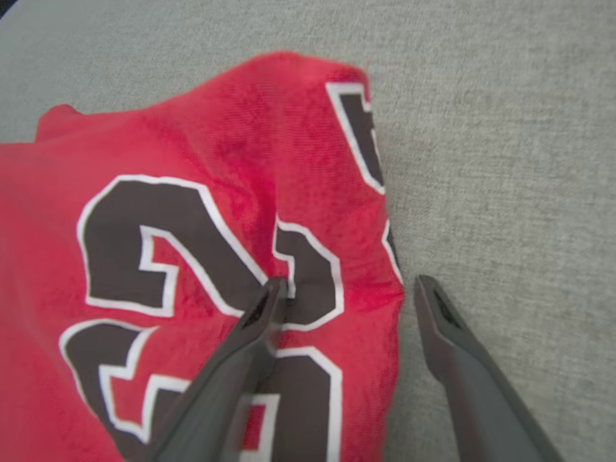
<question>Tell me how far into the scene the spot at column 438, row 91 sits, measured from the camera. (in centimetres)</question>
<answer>10.9</answer>
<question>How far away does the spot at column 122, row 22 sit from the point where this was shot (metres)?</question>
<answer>0.214</answer>
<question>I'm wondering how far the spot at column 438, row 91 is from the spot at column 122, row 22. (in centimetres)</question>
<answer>20.5</answer>
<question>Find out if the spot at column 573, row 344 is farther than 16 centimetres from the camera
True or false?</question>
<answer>false</answer>
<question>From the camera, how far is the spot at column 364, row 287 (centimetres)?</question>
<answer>9.4</answer>
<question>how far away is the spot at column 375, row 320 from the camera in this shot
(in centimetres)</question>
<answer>8.9</answer>
